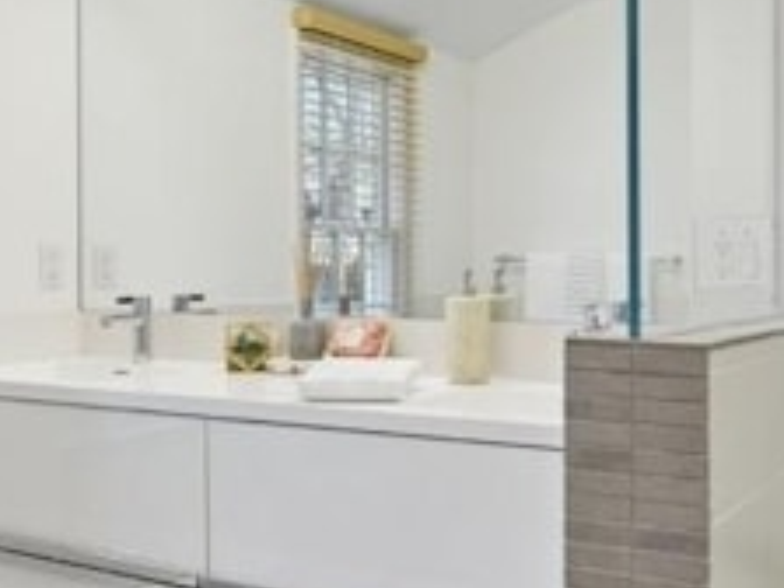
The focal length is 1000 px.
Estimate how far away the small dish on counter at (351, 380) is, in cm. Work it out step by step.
Opposite edges: (297, 380), (417, 380)
Physical span ~ 21.5 cm
Span in pixels = 417 - 297 = 120 px
Distance = focal length * physical span / span in pixels = 1000 * 21.5 / 120 = 179.2 cm
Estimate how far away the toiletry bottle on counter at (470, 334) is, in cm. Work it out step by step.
Opposite edges: (467, 271), (467, 384)
Physical span ~ 23.1 cm
Span in pixels = 384 - 271 = 113 px
Distance = focal length * physical span / span in pixels = 1000 * 23.1 / 113 = 204.4 cm
